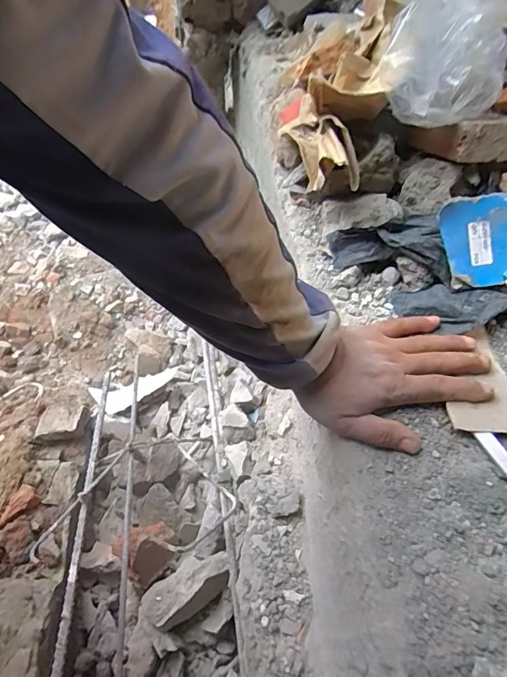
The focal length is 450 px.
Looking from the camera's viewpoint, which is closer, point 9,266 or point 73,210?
point 73,210

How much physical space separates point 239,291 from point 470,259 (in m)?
0.289

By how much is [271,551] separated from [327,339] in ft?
1.125

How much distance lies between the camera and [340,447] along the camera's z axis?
40.2 centimetres

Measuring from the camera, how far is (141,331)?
1.252 m

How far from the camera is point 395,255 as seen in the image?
470 mm

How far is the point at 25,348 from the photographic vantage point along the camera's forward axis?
4.045 ft

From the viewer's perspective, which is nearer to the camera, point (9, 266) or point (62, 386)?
point (62, 386)

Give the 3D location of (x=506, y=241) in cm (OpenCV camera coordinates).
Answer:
(24.9, -9.5, 45.5)

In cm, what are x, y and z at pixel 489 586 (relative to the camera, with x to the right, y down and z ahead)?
(15.7, 16.7, 30.5)

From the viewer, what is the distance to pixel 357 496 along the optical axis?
37.3 cm

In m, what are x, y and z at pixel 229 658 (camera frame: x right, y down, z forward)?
(-0.040, 0.531, 0.730)

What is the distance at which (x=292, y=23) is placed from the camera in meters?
0.783

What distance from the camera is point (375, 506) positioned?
1.182ft

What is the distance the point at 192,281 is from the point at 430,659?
11.26 inches

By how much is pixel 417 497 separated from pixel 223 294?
22.5 cm

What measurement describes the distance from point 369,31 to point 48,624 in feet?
3.017

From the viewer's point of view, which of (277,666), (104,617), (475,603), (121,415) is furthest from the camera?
(121,415)

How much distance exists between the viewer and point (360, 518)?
1.191 ft

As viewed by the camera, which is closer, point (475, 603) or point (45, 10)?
point (45, 10)

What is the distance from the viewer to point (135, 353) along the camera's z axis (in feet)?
4.015

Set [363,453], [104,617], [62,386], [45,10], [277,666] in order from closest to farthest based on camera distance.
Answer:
[45,10] → [363,453] → [277,666] → [104,617] → [62,386]

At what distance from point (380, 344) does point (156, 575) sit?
2.062 ft
